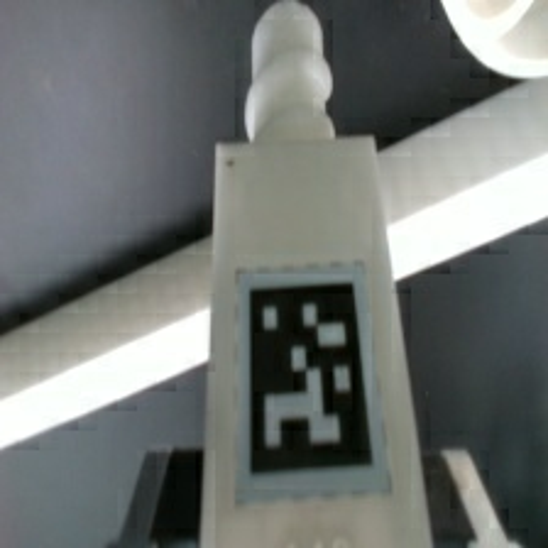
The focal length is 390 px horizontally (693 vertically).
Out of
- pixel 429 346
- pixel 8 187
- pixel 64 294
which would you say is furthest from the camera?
pixel 429 346

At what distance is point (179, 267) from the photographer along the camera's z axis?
0.653 ft

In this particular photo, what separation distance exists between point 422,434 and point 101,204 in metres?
0.233

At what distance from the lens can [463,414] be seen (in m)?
0.280

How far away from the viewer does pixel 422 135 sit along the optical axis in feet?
0.597

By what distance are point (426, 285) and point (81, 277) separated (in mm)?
193

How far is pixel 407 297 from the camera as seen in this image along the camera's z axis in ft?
0.750

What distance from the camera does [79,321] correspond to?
205mm

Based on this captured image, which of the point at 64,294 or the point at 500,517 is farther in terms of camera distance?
the point at 500,517

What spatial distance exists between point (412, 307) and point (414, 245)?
6.8 centimetres

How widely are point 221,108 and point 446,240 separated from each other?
10.5cm

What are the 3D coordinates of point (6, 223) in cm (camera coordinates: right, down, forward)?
(-13.5, -1.3, 19.2)

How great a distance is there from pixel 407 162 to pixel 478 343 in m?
0.114

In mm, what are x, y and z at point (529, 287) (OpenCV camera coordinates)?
(150, 6, 230)

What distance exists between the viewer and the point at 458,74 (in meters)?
0.174

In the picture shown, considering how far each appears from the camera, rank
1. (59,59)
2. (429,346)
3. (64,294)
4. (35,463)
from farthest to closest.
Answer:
(35,463) > (429,346) > (64,294) > (59,59)

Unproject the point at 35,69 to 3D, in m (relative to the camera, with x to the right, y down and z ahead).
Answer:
(-0.102, -0.047, 0.162)

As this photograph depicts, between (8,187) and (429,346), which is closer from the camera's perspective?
(8,187)

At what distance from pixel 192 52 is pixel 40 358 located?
12.4 centimetres

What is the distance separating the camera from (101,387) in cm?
19.8

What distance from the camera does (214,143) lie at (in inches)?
7.11

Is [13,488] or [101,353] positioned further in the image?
[13,488]

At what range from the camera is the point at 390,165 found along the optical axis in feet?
0.592
